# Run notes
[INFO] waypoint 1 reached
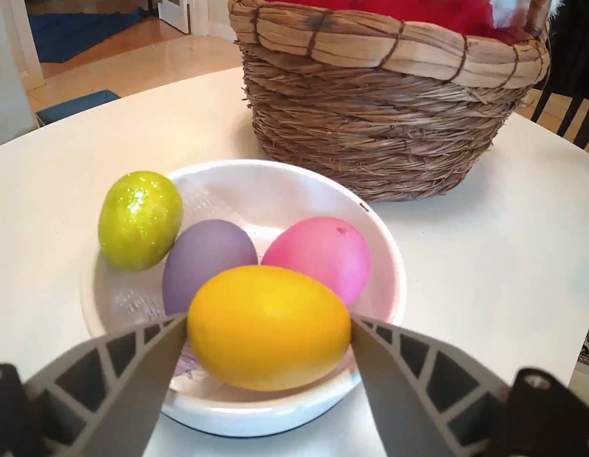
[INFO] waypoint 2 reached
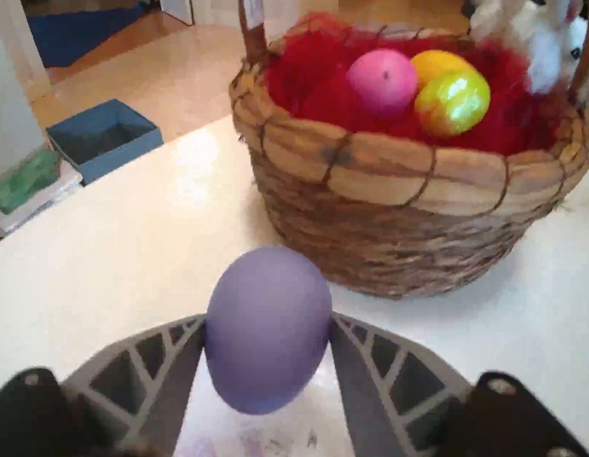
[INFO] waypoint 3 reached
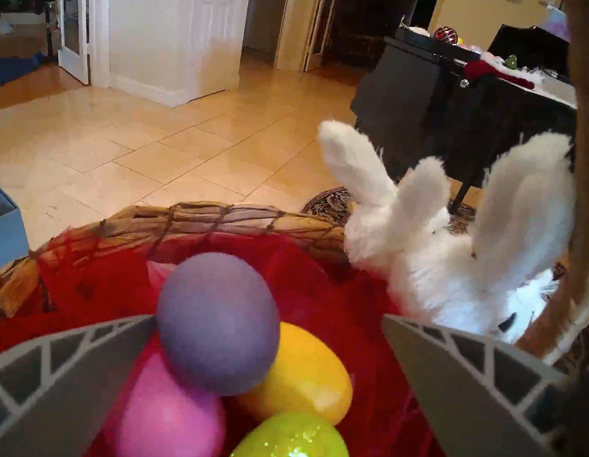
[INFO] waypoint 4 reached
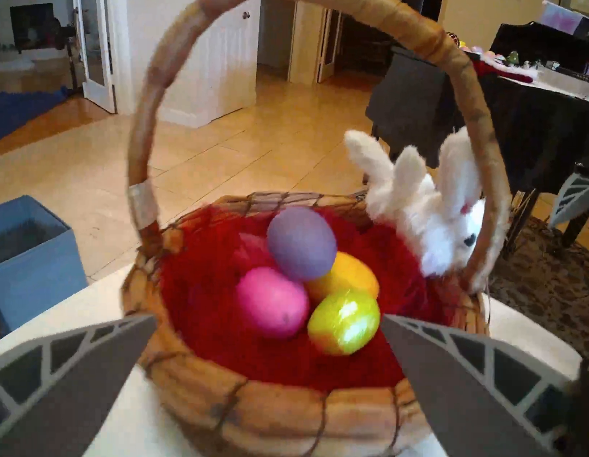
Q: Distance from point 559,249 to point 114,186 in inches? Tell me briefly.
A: Looks like 106.7 in.
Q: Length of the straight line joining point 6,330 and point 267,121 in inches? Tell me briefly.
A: approx 110.8 in
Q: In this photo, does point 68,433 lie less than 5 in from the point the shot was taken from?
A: Yep.
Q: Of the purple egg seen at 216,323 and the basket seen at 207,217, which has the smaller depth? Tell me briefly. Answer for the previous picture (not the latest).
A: The purple egg is in front.
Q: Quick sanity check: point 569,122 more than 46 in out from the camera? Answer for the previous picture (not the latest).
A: Nope.
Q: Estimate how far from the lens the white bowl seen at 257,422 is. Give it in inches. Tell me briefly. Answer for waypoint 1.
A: 4.4 in, roughly.
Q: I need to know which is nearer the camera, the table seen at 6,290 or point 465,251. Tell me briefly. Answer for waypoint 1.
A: The table seen at 6,290.
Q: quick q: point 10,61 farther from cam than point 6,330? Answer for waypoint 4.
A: Yep.
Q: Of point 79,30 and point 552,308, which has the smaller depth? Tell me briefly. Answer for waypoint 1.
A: The nearer one is point 552,308.
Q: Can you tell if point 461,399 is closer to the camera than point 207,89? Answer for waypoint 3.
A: Yep.
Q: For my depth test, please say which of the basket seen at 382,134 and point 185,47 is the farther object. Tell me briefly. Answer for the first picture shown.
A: Point 185,47.
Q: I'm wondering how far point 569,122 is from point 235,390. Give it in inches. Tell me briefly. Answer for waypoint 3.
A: Close to 38.2 in.
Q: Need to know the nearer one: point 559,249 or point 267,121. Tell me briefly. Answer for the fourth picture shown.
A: Pretty sure it's point 559,249.
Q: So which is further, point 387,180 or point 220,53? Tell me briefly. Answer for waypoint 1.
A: Point 220,53, it's more distant.
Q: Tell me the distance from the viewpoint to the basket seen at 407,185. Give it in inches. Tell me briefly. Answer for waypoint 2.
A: The depth is 6.2 in.
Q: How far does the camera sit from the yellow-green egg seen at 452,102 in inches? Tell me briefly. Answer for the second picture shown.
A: It's roughly 7.2 in from the lens.
